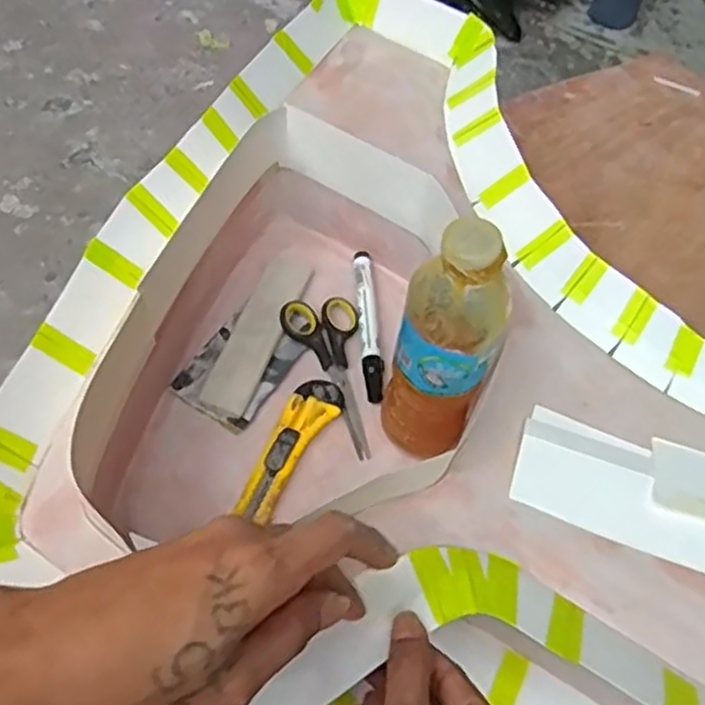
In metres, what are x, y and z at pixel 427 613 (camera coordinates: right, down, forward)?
(0.039, 0.136, 0.393)

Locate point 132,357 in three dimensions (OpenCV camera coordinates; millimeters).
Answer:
(-142, 3, 468)

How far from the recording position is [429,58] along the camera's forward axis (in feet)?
2.21

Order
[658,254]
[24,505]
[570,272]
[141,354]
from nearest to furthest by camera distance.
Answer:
[24,505] < [141,354] < [570,272] < [658,254]

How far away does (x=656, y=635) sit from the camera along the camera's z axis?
16.38 inches

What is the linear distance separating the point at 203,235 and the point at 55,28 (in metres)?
0.99

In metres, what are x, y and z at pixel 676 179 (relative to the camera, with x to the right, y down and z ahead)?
(0.370, -0.198, 0.822)

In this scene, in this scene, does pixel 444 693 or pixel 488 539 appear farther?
pixel 488 539

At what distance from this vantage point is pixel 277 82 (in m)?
0.63

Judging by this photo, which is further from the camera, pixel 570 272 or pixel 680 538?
pixel 570 272

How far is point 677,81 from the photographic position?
0.92 meters

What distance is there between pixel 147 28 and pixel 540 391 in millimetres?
1135

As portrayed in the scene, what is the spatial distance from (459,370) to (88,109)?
981mm

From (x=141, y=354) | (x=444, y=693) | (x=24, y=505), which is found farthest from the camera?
(x=141, y=354)

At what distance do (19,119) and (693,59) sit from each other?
4.121ft

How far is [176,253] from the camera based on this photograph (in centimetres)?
47.9

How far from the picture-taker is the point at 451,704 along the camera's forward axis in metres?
0.36

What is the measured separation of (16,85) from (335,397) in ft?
3.24

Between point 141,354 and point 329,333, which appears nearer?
point 141,354

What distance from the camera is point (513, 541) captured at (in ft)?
1.43

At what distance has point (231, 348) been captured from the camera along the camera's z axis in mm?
563

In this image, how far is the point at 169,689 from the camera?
0.27m

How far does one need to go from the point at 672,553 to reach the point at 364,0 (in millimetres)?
552
